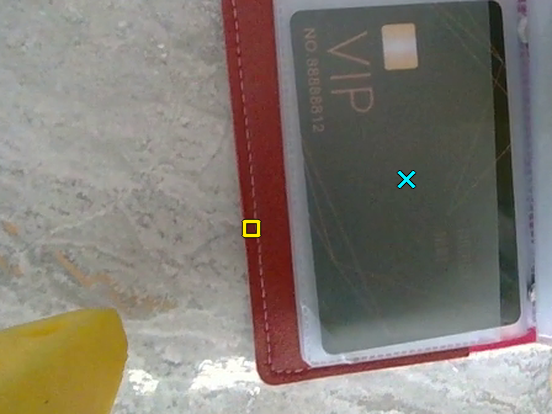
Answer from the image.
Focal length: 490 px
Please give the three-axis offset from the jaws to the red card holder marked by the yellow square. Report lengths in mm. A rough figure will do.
27mm left / 1mm up / 35mm forward
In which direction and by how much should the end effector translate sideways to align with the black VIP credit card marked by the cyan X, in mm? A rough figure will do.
12mm right
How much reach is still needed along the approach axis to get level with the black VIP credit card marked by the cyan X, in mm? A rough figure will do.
about 39mm
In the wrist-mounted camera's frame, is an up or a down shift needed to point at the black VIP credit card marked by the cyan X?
up
